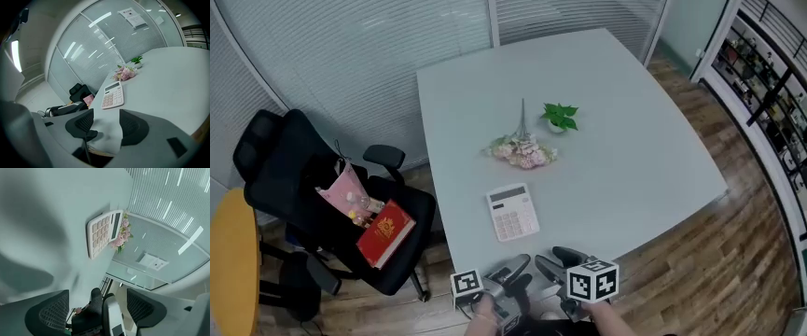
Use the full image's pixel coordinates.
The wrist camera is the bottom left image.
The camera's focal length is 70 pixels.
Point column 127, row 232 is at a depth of 37.3 cm.
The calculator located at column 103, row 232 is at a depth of 20.5 cm.
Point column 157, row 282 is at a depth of 179.2 cm.
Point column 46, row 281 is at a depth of 8.6 cm.
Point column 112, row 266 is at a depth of 220.5 cm.
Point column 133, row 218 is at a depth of 90.9 cm.
